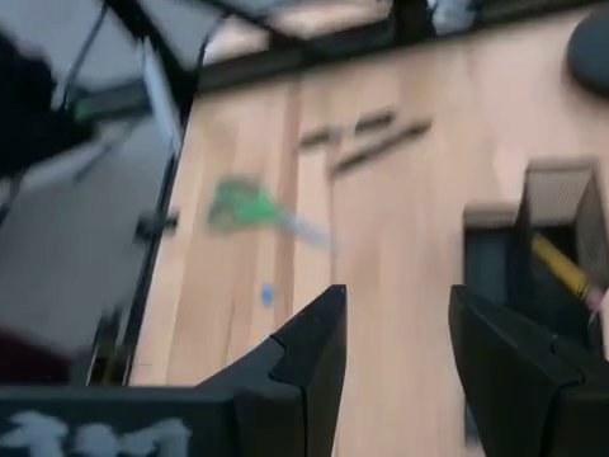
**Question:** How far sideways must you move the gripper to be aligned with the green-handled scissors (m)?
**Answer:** left by 0.149

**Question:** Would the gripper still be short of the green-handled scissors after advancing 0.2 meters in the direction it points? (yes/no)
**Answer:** Yes.

